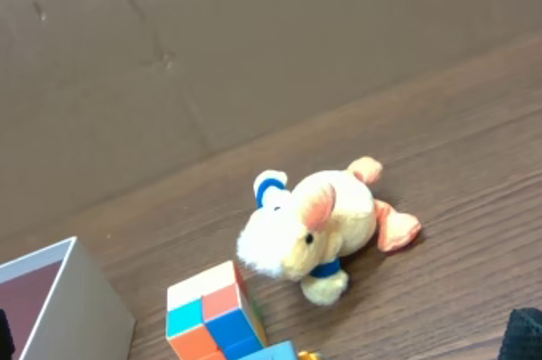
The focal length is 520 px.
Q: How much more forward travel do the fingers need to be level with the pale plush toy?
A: 19.8 centimetres
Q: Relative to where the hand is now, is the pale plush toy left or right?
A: right
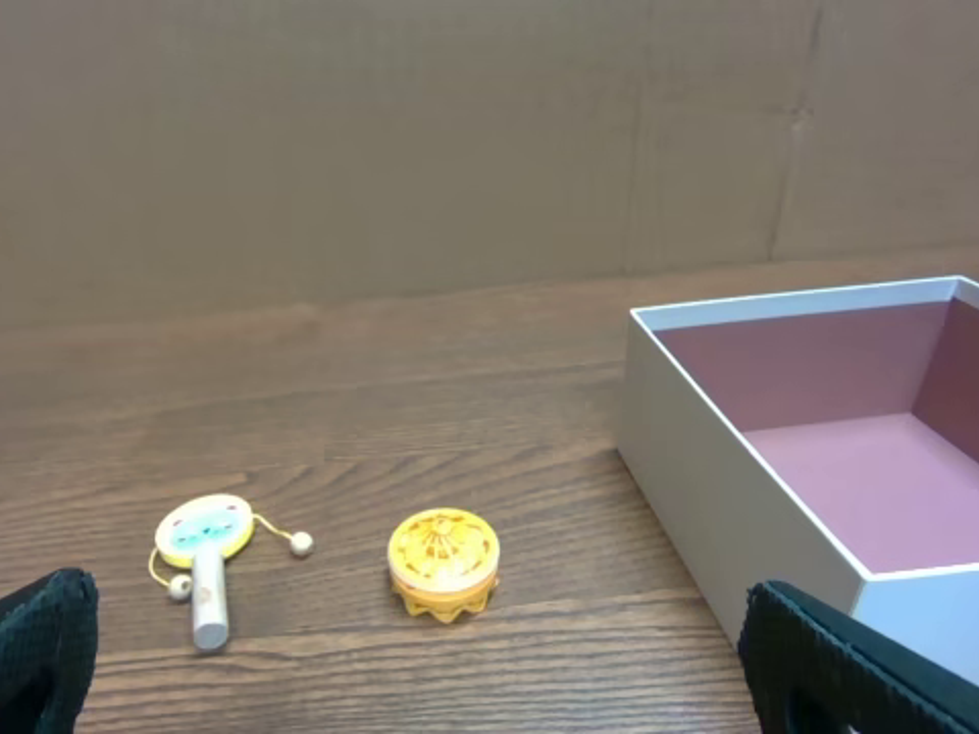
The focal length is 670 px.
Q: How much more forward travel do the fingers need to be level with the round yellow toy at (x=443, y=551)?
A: 16.6 centimetres
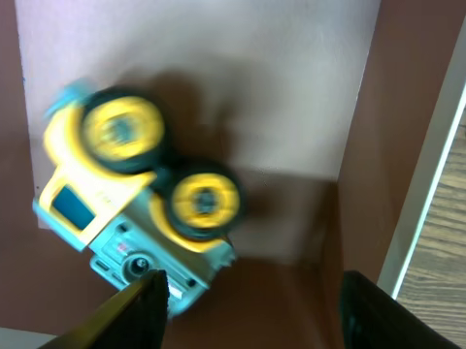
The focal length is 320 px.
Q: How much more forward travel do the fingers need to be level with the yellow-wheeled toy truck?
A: 4.1 centimetres
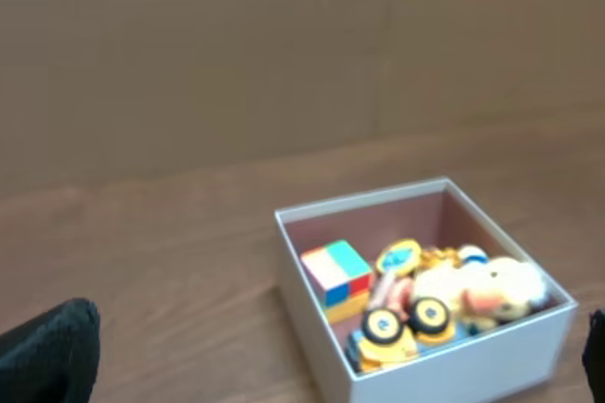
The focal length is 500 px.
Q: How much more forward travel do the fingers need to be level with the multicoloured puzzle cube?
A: 29.1 centimetres
